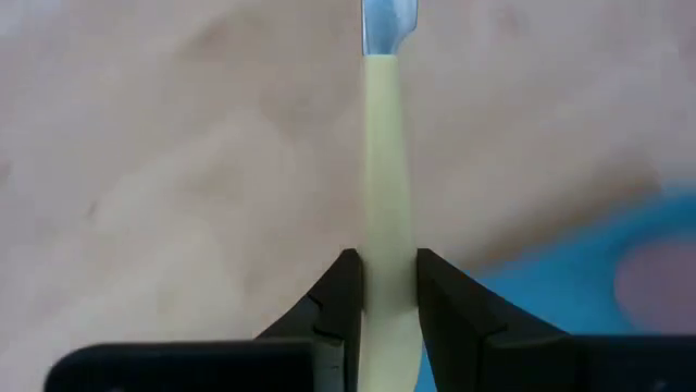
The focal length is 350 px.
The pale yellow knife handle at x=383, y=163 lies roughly 30 millimetres from the fingertips.
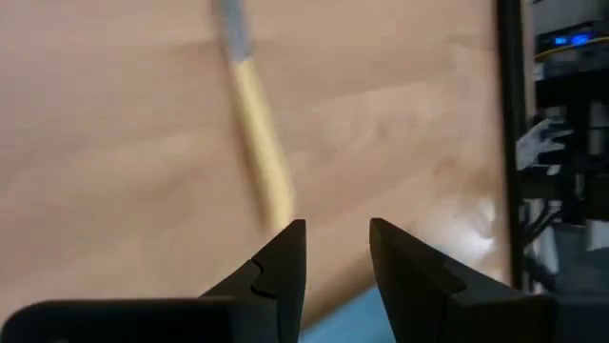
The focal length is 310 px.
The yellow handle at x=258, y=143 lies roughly 111 millimetres from the fingertips.
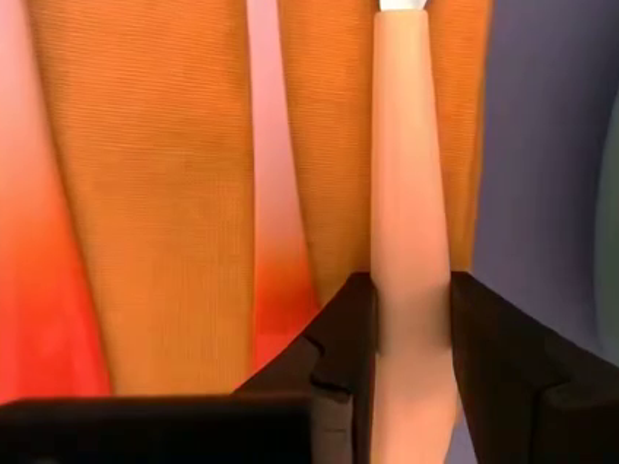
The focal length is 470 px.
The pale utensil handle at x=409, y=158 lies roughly 32 millimetres from the fingertips.
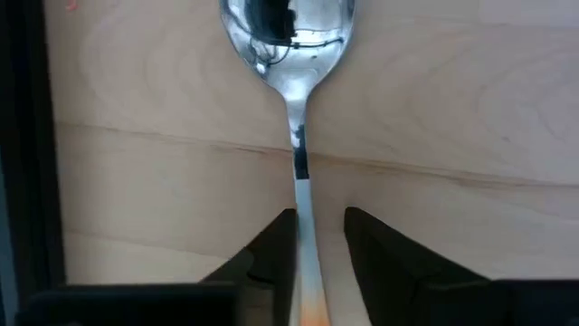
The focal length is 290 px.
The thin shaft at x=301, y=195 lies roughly 17 millimetres from the fingertips.
